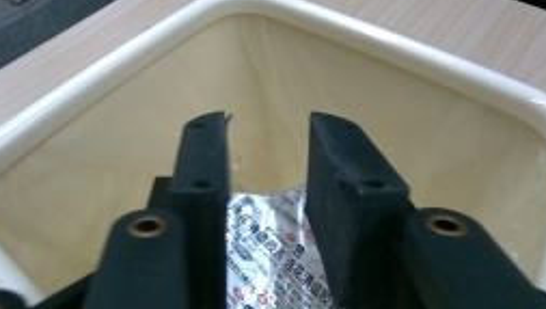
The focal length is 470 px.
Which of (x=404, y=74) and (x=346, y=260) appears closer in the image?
(x=346, y=260)

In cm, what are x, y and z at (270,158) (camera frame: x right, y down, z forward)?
(-0.2, 0.2, 27.6)

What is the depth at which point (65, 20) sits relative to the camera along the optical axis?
147.6 cm

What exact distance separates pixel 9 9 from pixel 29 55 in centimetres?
137.8

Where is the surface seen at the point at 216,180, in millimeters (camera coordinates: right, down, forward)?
(-10, 4, 79)

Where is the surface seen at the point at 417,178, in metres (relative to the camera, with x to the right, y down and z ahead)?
(0.066, 0.010, 0.223)

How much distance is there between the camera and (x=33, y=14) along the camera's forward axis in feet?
4.901

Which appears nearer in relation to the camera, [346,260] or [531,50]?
[346,260]

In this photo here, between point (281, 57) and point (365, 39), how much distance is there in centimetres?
4.5

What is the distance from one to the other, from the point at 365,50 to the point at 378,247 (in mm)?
126

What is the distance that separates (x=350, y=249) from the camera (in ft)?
0.263

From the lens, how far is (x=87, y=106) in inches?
6.37

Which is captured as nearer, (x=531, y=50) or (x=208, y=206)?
(x=208, y=206)

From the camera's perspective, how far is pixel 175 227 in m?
0.070

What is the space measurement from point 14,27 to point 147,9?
4.190ft

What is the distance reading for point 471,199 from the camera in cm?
21.0

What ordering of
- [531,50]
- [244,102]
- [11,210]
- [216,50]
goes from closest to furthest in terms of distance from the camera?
[11,210]
[216,50]
[244,102]
[531,50]

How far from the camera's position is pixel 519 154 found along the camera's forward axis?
17.7cm

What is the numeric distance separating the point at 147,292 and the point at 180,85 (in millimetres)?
155

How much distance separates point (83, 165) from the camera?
176mm

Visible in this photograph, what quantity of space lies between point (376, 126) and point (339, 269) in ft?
0.456

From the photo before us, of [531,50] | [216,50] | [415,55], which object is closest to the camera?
[415,55]

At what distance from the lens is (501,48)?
1.361 feet
